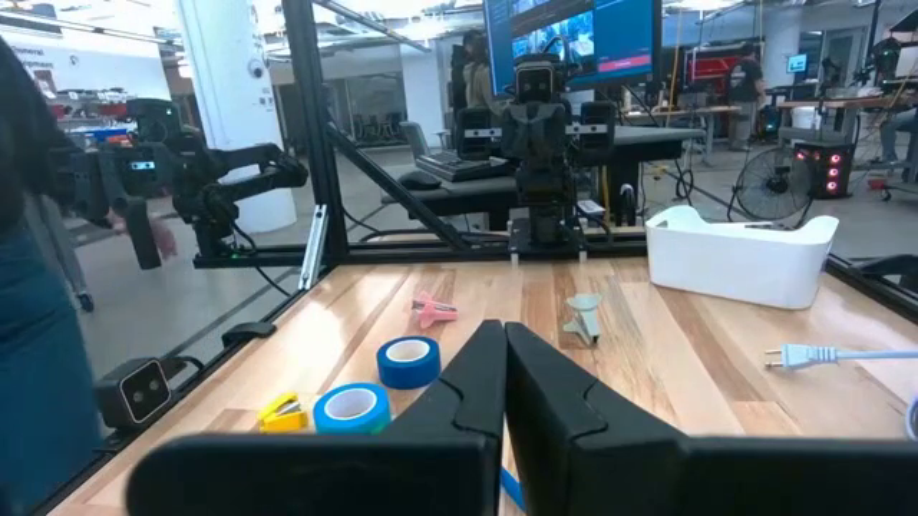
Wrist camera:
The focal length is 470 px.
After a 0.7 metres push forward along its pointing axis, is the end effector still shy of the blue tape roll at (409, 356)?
No
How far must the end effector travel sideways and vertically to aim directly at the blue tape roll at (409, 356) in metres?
0.062 metres to the left, 0.198 metres down
